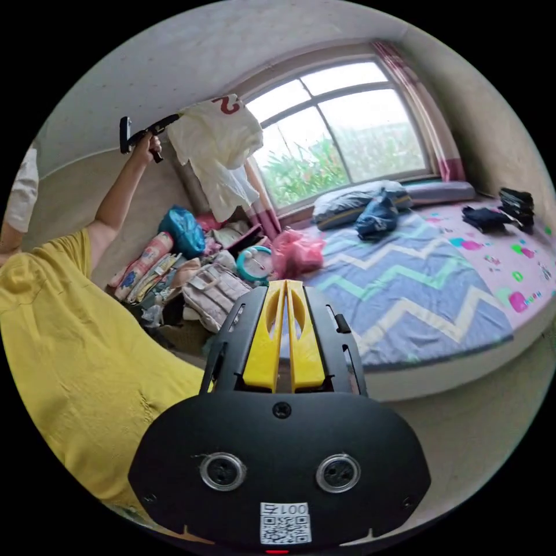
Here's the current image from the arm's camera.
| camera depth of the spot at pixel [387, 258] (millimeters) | 717 |
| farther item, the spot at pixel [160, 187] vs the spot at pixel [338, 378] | spot at pixel [160, 187] |
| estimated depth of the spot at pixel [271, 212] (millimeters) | 1933 |
